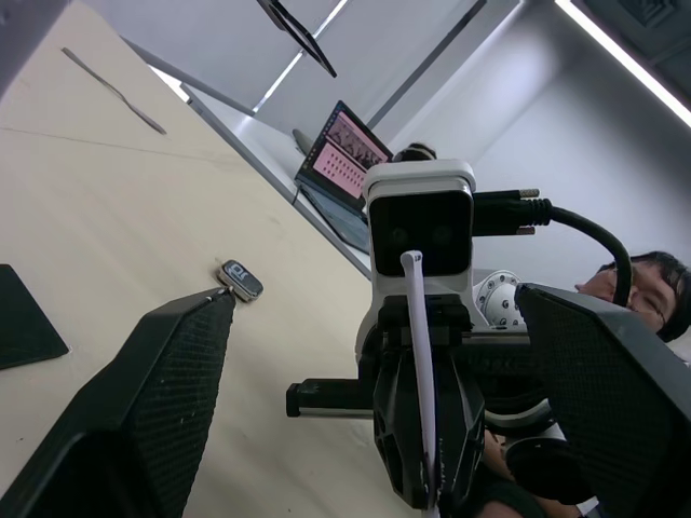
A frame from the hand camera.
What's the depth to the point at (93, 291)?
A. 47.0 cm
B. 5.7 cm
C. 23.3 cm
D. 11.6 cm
C.
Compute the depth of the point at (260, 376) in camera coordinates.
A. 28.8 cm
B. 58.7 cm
A.
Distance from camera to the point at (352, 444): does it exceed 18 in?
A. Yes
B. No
B.
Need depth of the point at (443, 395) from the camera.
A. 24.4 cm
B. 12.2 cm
B.
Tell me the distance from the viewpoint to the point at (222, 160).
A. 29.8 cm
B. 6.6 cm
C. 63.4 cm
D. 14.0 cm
C.
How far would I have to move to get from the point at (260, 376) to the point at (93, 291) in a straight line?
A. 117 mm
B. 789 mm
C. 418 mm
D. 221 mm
A.
